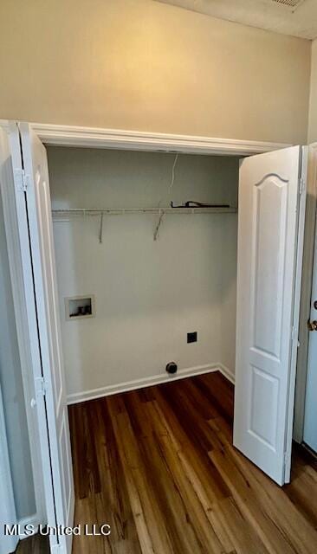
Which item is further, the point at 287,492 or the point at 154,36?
the point at 287,492

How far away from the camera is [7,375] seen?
146 centimetres

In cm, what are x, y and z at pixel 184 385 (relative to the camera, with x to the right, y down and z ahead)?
(26, 109, 301)

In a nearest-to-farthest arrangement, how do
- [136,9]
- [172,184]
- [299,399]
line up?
[136,9]
[299,399]
[172,184]

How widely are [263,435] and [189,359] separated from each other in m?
1.28

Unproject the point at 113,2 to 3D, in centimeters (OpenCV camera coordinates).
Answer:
(-21, -126, 138)

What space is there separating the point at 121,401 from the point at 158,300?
99 centimetres

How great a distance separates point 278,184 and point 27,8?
4.64 ft

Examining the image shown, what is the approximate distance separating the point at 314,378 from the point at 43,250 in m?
1.92

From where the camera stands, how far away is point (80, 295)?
261cm

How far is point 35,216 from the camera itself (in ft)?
3.49

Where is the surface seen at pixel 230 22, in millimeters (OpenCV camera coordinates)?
(390, -1369, 1611)

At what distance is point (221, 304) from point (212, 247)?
24.3 inches

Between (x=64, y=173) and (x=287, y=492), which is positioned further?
(x=64, y=173)

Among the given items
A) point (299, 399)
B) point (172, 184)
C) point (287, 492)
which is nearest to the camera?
point (287, 492)

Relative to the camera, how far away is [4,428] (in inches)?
58.4

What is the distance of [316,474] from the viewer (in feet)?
6.39

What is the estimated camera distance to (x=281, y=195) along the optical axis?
1.63 metres

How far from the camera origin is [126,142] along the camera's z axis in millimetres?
1511

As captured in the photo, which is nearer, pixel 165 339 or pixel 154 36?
pixel 154 36

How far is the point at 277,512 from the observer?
66.6 inches

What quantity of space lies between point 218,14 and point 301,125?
80cm

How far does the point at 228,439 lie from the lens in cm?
227
